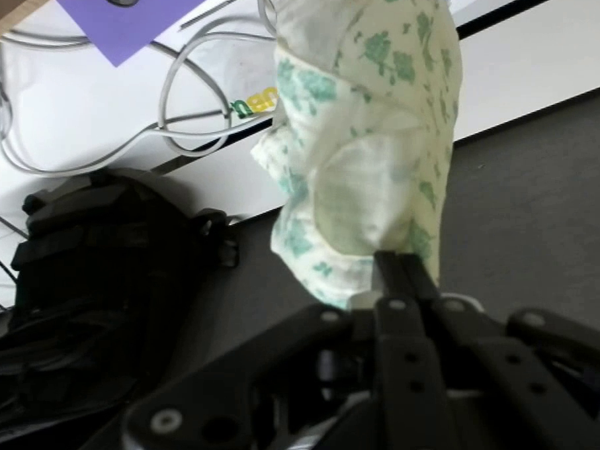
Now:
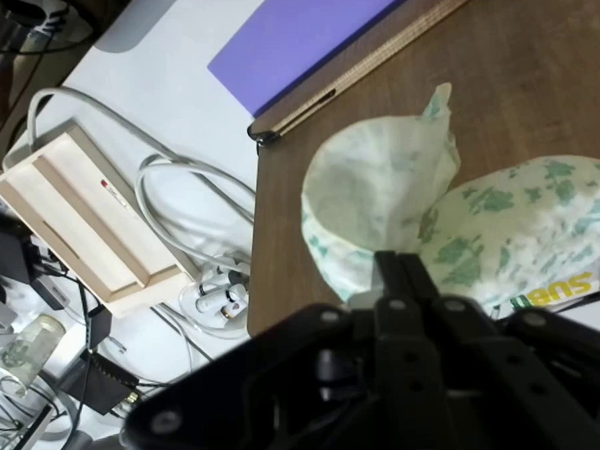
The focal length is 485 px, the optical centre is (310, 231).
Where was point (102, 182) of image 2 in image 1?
out of view
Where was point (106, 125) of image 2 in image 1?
out of view
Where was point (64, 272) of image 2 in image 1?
out of view
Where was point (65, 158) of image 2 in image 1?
out of view
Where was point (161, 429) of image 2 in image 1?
on the gripper
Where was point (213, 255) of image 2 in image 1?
out of view
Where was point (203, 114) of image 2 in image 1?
out of view
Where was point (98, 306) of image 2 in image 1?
out of view
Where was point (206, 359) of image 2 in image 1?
out of view
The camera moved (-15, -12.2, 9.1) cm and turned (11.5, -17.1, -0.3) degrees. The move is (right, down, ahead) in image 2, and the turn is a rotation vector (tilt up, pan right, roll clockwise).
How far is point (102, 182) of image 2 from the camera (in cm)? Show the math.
Same point in image 1: out of view, so can't triangulate
Depth by eye ≈ 69.0 cm
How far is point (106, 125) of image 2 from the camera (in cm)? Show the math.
Same point in image 1: out of view, so can't triangulate
Depth by eye ≈ 63.8 cm
